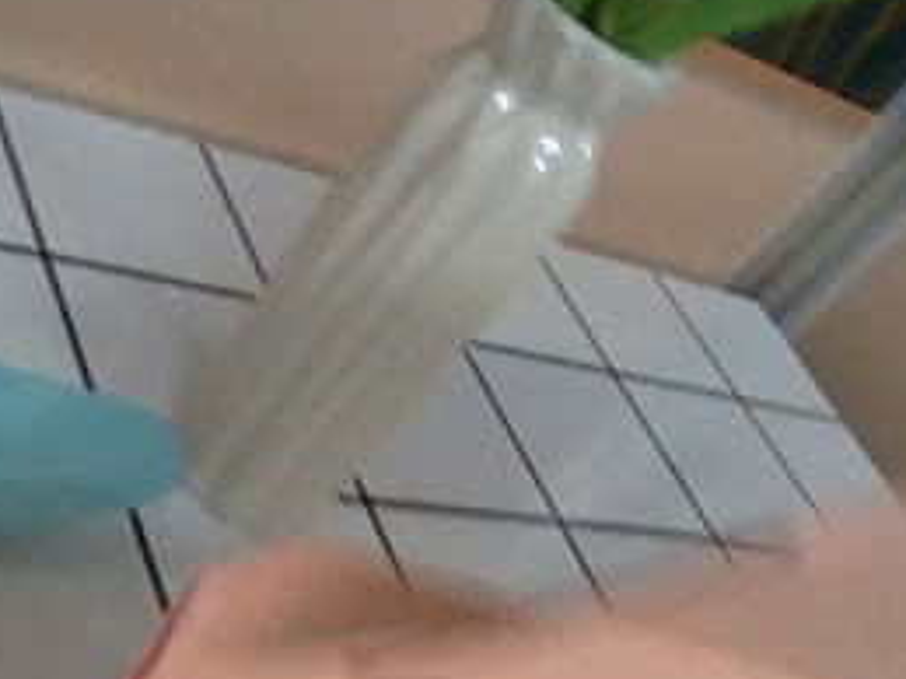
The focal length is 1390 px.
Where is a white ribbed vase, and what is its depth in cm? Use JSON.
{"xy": [453, 204], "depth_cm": 35.7}
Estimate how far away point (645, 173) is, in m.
0.75
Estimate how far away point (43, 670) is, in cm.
36.3
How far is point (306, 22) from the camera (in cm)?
60.6
